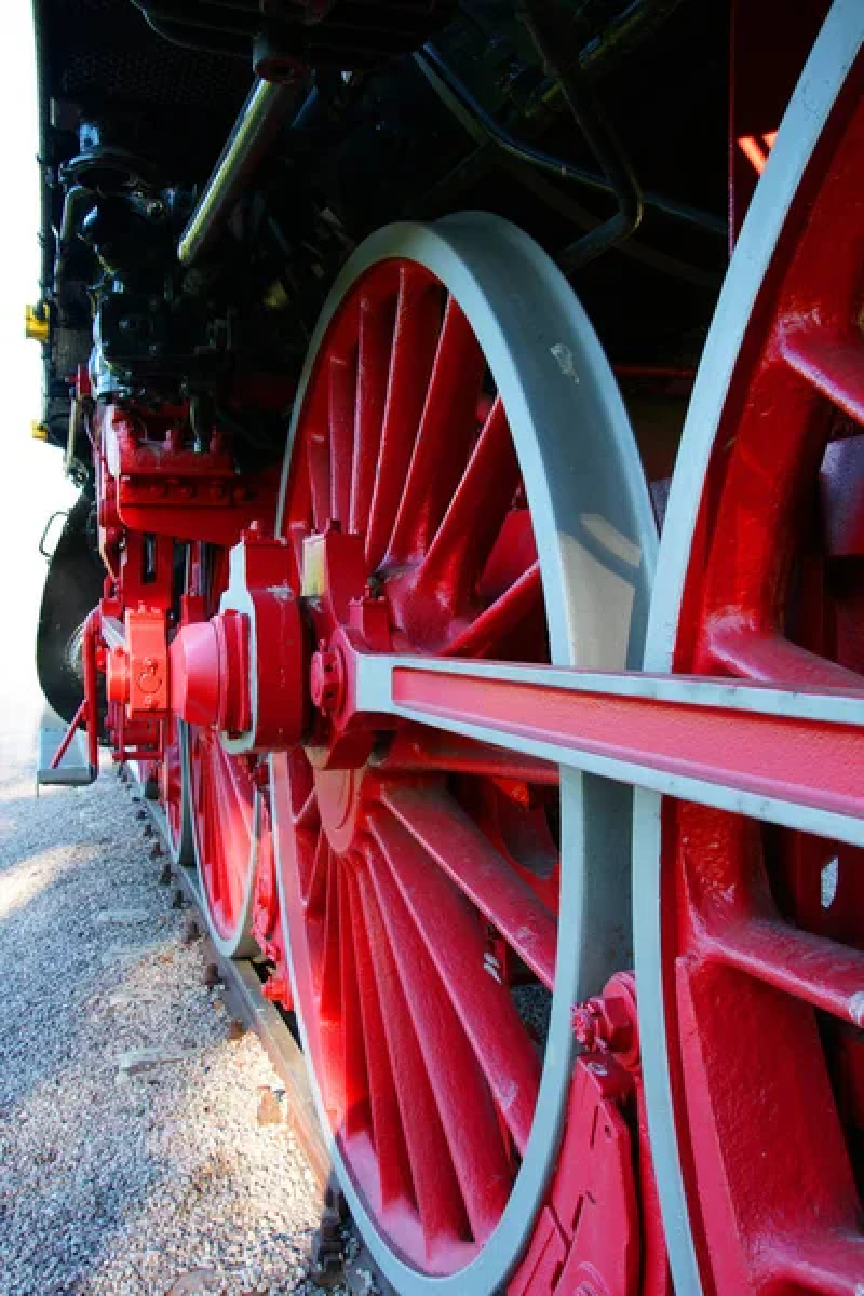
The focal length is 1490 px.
<question>Which one's longer overall, the large red driving wheel at pixel (417,813) or the red spoke at pixel (450,1065)?</question>
<answer>large red driving wheel</answer>
<question>Which one is more in the foreground, the large red driving wheel at pixel (417,813) or the silver wheel rim at pixel (582,629)?</question>
<answer>silver wheel rim</answer>
<question>Give the true size of the silver wheel rim at pixel (582,629) along its longest axis. (in m)</question>
<answer>1.57</answer>
